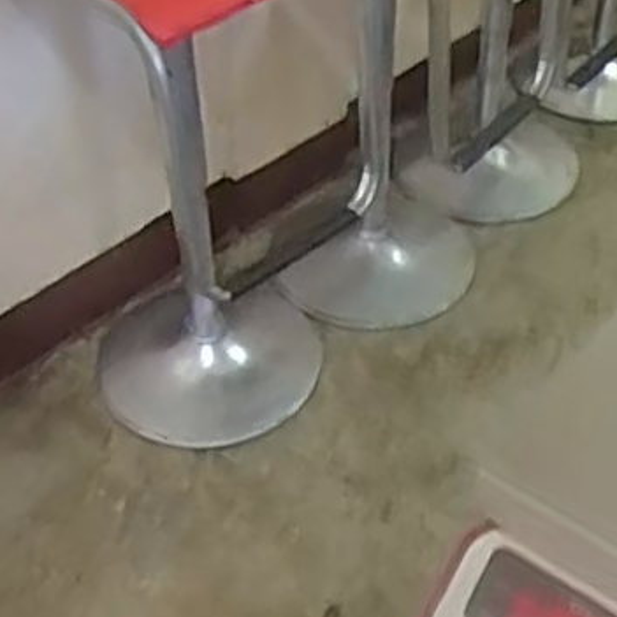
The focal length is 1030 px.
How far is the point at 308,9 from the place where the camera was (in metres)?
1.848

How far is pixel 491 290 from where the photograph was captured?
1.899 meters

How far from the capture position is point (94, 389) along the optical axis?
1.702m

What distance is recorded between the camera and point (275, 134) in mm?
2047

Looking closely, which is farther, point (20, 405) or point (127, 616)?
point (20, 405)

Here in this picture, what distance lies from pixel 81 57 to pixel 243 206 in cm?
53.5

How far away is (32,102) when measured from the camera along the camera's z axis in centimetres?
154.7

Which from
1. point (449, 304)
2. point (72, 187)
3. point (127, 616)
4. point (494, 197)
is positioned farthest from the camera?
point (494, 197)

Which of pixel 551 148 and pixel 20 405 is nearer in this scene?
pixel 20 405

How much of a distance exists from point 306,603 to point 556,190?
1.051 m

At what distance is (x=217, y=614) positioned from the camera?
4.592 feet

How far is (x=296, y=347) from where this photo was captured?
1.745 metres

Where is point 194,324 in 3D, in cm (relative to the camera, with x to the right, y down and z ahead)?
(-19.2, 2.6, 172.9)

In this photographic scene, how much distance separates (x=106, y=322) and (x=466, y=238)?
70.1 centimetres

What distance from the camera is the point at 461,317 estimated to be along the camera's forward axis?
1.863 meters

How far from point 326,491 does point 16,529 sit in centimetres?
45.2

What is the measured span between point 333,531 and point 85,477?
378 mm

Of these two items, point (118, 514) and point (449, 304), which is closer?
point (118, 514)

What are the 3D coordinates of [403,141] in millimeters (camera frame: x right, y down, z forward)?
(201, -354, 2176)

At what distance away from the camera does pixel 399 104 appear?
6.906 feet

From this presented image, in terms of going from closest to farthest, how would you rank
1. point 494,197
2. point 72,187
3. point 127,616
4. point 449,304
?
point 127,616, point 72,187, point 449,304, point 494,197

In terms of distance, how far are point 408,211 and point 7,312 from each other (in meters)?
0.868

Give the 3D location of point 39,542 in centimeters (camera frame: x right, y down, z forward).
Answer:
(-38.2, 33.1, 147.6)
